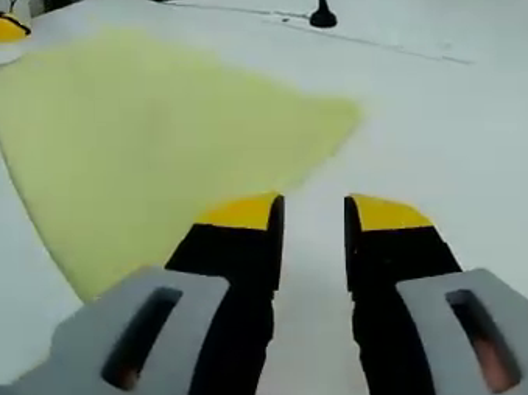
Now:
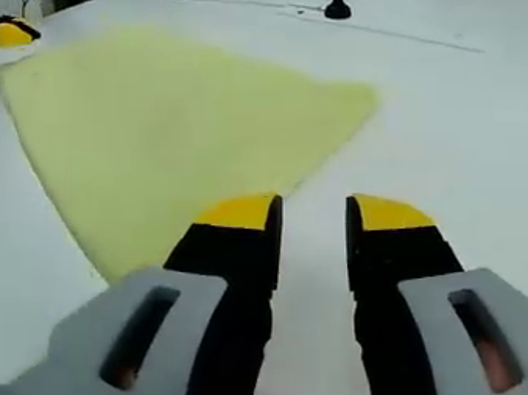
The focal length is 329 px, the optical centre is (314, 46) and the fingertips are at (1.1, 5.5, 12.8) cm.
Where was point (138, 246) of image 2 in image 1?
[116, 260]
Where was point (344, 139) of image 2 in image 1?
[329, 153]
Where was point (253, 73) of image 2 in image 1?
[235, 84]
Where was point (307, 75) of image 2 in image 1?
[290, 86]
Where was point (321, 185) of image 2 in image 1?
[307, 197]
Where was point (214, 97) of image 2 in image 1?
[196, 108]
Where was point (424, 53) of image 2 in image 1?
[411, 64]
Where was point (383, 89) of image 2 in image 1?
[370, 100]
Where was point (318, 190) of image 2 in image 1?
[308, 198]
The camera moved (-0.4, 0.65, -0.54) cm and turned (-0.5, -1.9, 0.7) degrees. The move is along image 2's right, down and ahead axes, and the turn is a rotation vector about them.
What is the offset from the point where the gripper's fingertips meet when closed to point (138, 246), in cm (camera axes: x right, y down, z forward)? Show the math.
In image 1: (116, 260)
Lens distortion: too large to triangulate
Depth ≈ 12.2 cm
Right of the camera ≈ -8.7 cm
Down from the camera ≈ 9.8 cm
From the fingertips = (right, down, depth) - fingertips = (-8.7, 9.8, 12.2) - (1.1, 5.5, 12.8) = (-9.8, 4.3, -0.6) cm
Between the fingers? no
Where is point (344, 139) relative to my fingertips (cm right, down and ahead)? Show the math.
In image 1: (329, 153)
Lens distortion: too large to triangulate
Depth ≈ 21.4 cm
Right of the camera ≈ 2.0 cm
Down from the camera ≈ 6.2 cm
From the fingertips = (right, down, depth) - fingertips = (2.0, 6.2, 21.4) - (1.1, 5.5, 12.8) = (0.9, 0.7, 8.6) cm
Between the fingers? no
